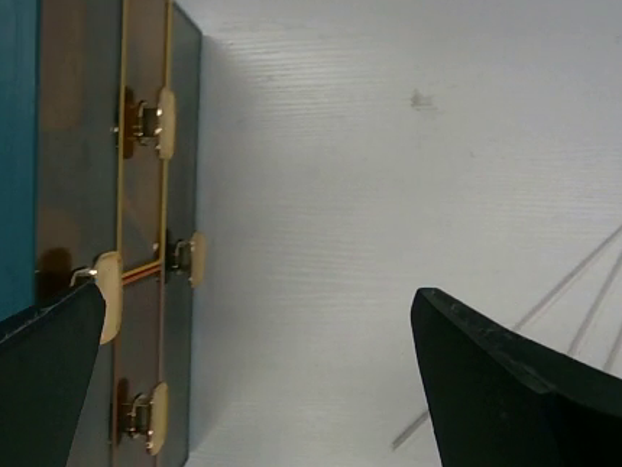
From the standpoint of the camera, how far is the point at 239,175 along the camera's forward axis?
1.396 feet

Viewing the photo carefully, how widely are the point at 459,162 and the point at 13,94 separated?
30.6 cm

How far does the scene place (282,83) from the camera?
41.9 centimetres

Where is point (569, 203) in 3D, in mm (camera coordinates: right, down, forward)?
(184, -22, 413)

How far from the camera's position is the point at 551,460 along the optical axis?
7.8cm

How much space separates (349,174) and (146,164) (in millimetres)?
160

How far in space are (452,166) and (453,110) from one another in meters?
0.041

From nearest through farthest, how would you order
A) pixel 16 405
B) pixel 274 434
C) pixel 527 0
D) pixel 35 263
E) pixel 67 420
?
pixel 16 405
pixel 67 420
pixel 35 263
pixel 527 0
pixel 274 434

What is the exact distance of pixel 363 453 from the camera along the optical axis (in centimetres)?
43.3

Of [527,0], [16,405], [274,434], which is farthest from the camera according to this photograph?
[274,434]

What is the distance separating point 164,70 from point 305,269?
0.579 feet

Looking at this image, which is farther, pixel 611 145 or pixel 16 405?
pixel 611 145

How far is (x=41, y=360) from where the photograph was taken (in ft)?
0.359

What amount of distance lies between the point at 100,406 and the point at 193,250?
0.137 metres

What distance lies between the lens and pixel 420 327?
0.483ft

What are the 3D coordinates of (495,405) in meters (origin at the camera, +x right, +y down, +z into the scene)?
(0.031, 0.029, 0.097)

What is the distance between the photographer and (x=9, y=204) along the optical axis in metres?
0.200

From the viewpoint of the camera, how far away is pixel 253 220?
16.81 inches

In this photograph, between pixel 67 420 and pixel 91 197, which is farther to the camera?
pixel 91 197

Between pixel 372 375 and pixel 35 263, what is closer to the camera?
pixel 35 263

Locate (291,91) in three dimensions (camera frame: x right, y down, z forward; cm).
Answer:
(-1.5, -10.5, 41.9)

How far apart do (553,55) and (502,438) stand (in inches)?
14.87

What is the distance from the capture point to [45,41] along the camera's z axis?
0.656 ft
